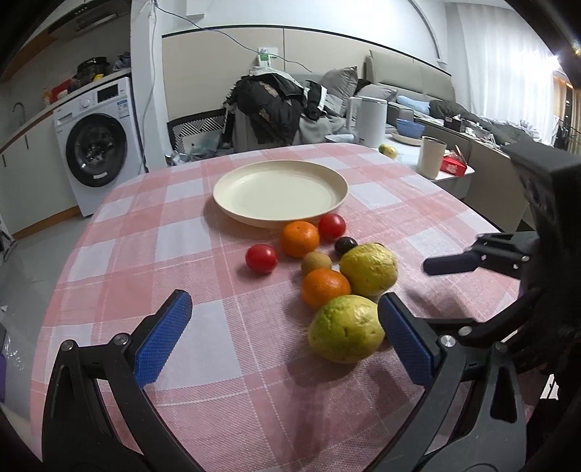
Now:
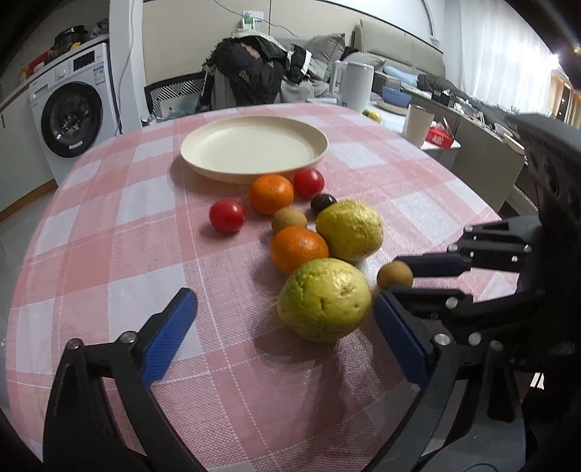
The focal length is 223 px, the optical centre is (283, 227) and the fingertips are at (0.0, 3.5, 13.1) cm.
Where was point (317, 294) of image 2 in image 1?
[341, 324]
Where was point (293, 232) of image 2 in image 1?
[321, 274]
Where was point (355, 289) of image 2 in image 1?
[372, 319]
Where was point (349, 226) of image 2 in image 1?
[367, 267]
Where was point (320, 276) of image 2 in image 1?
[344, 310]
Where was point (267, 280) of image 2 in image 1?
[298, 314]
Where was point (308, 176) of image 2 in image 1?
[332, 221]
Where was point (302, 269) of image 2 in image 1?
[329, 305]
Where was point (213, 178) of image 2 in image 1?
[246, 223]
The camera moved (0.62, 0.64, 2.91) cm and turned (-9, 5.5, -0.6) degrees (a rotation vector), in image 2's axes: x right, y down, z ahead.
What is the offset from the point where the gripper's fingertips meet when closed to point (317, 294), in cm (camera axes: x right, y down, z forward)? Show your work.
Match in image 1: (341, 324)
Lens distortion: too large to triangulate
Depth by eye: about 10.9 cm
Right of the camera = (x - centre x) * depth / focal length = (317 - 283) * 10.9 / 223 = 1.7 cm
Down from the camera = (y - centre y) * depth / focal length = (294 - 227) * 10.9 / 223 = 3.3 cm
From the fingertips = (right, down, depth) - fingertips = (1.7, 3.3, 10.9) - (0.0, 3.5, 13.1) = (1.7, -0.2, -2.2) cm
Is that point where the fingertips would close? yes
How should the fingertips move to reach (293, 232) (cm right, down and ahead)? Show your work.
Match in image 1: (321, 274)
Lens distortion: small
With the camera's turn undone = (321, 274) rotated by (9, -5.5, 0.6) degrees = (298, 238)
Disparity in y = 238 - 232 = 6 px, too small to triangulate
Depth by eye: about 15.3 cm
Right of the camera = (x - centre x) * depth / focal length = (293 - 283) * 15.3 / 223 = 0.7 cm
Down from the camera = (y - centre y) * depth / focal length = (232 - 227) * 15.3 / 223 = 0.3 cm
From the fingertips = (right, down, depth) - fingertips = (0.7, 0.3, 15.3) - (0.0, 3.5, 13.1) = (0.7, -3.2, 2.2) cm
Is that point where the fingertips would close? no
